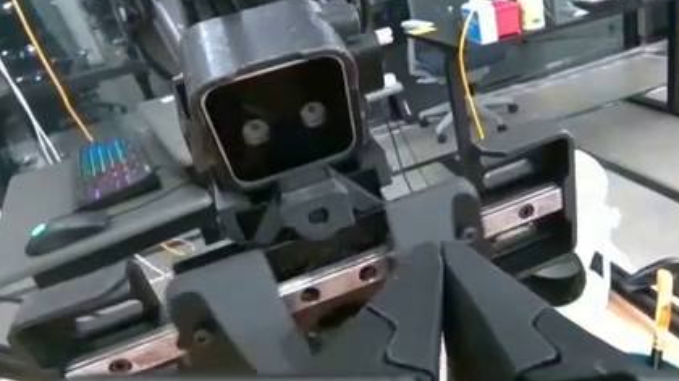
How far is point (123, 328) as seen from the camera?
0.570ft

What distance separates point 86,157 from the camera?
4.199 ft

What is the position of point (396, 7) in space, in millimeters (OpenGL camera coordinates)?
(427, 1348, -3761)

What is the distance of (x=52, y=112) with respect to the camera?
343.6 cm

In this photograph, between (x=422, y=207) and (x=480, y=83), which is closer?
(x=422, y=207)

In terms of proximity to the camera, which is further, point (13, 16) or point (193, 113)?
point (13, 16)

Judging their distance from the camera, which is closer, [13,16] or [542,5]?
[542,5]

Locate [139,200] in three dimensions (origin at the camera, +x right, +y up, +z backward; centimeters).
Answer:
(-36.0, -1.8, -99.8)

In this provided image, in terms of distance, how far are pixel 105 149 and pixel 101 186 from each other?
0.888 feet

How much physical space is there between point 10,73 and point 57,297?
3721 millimetres

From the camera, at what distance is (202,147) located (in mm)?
165

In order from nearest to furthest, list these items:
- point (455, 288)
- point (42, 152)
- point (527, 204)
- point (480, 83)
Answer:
point (455, 288)
point (527, 204)
point (42, 152)
point (480, 83)

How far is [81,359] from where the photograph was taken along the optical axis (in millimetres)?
167

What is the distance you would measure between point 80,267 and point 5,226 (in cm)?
23.9

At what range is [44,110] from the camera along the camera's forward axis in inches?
134.62

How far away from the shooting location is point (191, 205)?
0.94m

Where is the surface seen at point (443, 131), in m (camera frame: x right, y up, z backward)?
(0.682, 0.383, -3.327)

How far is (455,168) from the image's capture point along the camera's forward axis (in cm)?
295.1

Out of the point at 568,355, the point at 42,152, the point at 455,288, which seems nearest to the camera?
the point at 568,355

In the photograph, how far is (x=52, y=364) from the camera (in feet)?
0.53

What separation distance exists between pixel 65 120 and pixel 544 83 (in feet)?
11.09

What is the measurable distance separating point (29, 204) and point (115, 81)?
8.617 ft

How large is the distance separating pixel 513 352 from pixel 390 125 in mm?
3704
